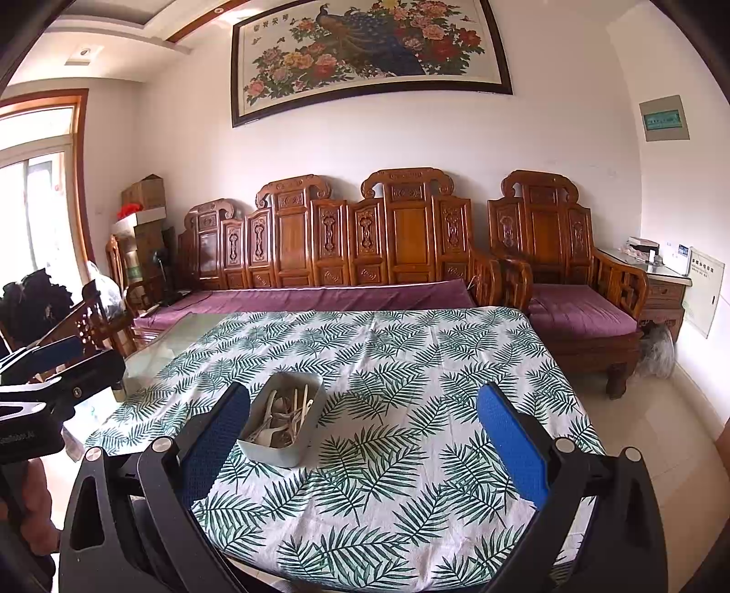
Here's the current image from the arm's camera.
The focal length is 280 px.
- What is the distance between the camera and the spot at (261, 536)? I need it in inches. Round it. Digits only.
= 11
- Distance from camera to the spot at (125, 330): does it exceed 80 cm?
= Yes
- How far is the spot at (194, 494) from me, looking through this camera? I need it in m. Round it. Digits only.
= 0.06
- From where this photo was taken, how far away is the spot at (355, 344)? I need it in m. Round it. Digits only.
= 0.78
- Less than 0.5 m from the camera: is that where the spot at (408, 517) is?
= Yes
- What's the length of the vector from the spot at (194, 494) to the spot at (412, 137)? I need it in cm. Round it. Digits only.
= 172
